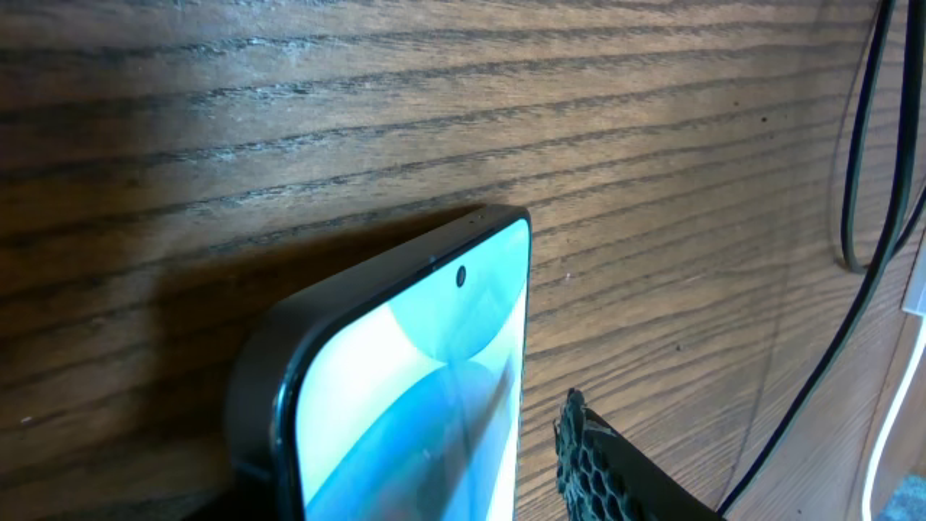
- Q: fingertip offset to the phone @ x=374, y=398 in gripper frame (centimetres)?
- 1.1 centimeters left, 2.8 centimeters up, 2.2 centimeters back
